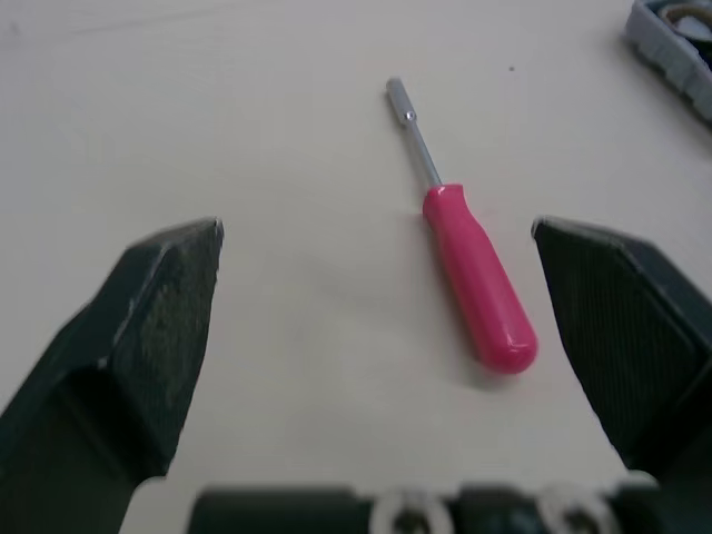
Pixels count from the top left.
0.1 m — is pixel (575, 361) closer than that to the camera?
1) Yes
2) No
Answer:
1
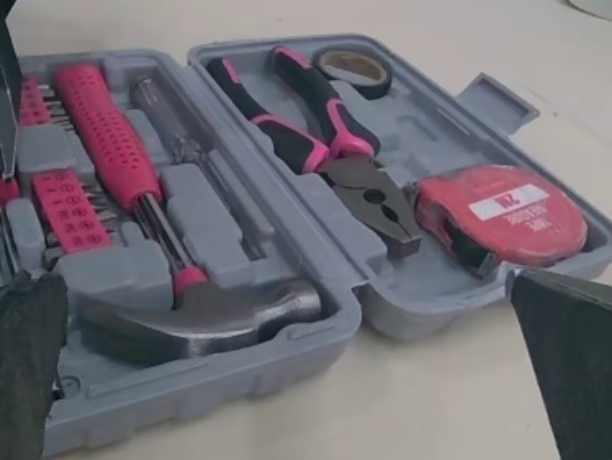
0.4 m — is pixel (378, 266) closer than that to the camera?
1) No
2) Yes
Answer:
2
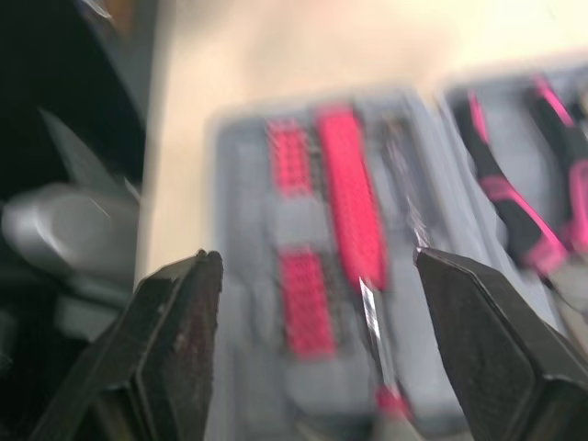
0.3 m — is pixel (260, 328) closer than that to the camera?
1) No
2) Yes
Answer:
2
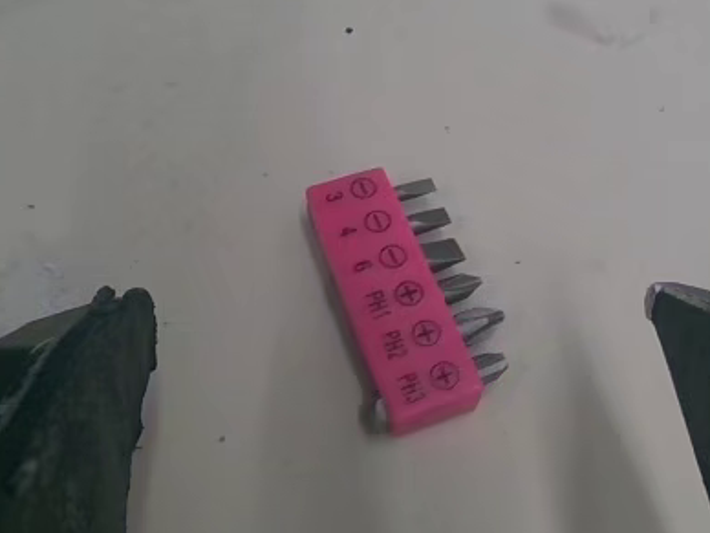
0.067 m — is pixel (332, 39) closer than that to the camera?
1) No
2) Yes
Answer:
1
